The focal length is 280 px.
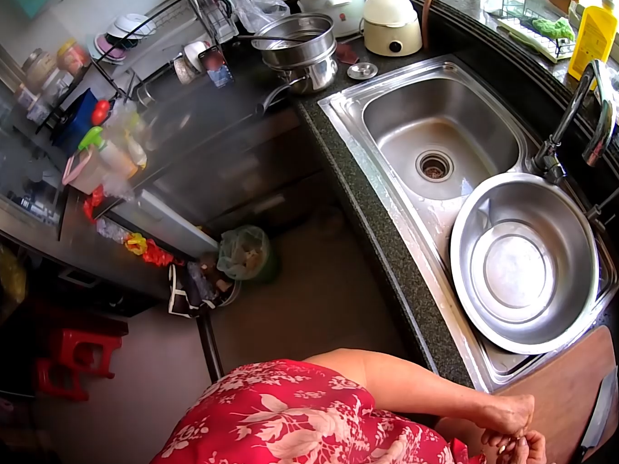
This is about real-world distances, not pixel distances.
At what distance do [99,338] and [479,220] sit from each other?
234.3 centimetres

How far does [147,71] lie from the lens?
91.4 centimetres

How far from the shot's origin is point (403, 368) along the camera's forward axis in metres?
0.295

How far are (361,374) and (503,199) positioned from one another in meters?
0.452

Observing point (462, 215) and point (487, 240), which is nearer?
point (462, 215)

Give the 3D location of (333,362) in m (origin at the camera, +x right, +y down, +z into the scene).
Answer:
(0.026, 0.142, 0.281)

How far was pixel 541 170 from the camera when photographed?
0.448 meters

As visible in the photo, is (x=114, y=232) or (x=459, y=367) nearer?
(x=459, y=367)

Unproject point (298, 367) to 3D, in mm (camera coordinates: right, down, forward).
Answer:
(-10, 124, 235)

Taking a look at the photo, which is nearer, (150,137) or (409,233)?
(409,233)

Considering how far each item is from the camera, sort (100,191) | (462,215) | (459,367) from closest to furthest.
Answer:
(459,367) < (462,215) < (100,191)

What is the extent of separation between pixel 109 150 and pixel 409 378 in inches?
38.85

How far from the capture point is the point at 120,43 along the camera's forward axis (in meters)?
0.633

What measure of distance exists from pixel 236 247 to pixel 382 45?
999 millimetres

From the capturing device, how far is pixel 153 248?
1.136 metres

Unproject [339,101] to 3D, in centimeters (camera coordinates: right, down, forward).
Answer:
(7.7, -33.7, 66.7)

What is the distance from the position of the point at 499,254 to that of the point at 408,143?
1.436ft

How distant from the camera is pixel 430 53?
0.673 metres

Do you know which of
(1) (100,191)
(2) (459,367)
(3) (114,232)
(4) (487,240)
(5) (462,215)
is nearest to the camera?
(2) (459,367)

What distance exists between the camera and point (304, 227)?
4.689 feet

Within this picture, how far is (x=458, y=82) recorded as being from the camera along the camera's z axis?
0.619 metres

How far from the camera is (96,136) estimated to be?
0.643 metres

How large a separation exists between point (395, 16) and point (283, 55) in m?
0.344
